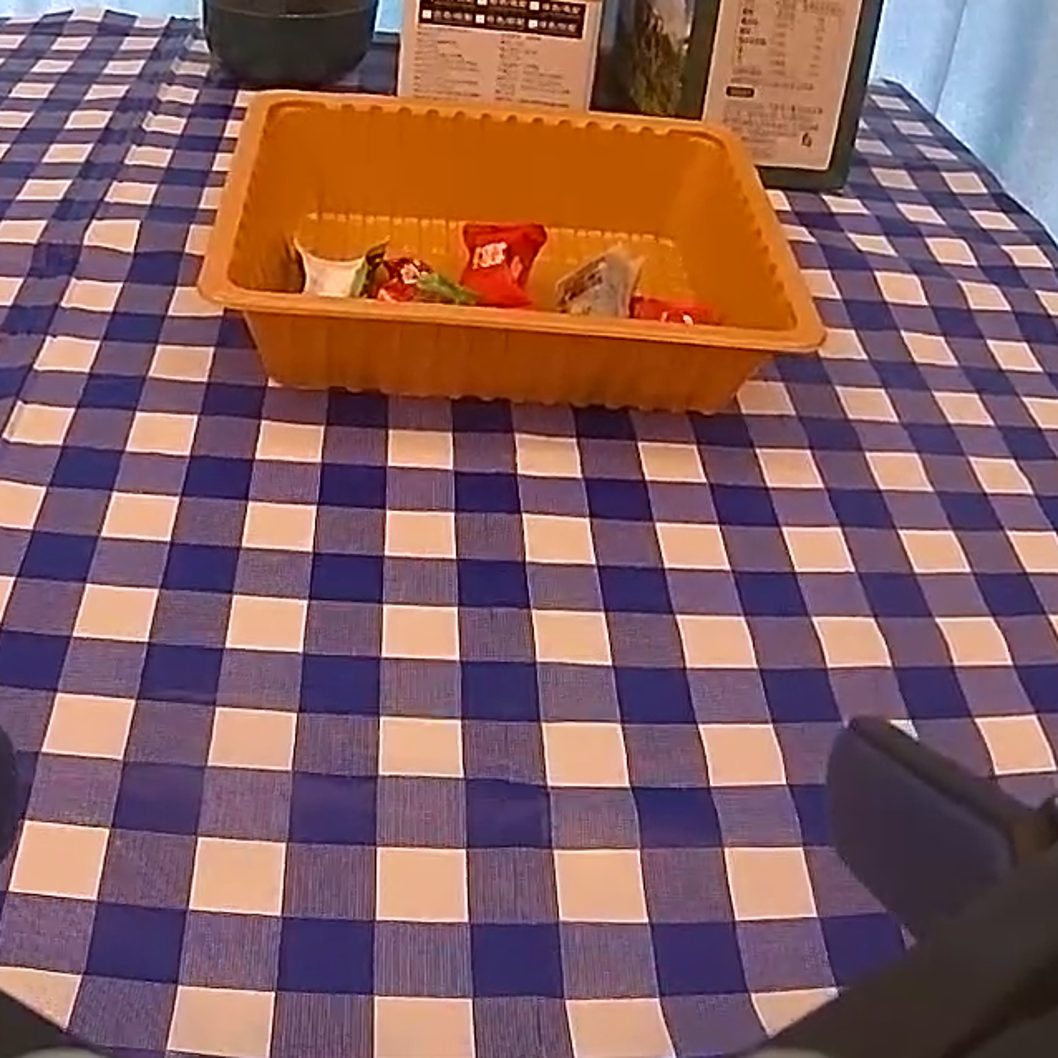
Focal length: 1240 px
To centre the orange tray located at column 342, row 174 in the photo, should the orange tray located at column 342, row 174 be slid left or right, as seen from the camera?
Right
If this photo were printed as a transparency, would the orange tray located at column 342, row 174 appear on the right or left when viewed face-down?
Right
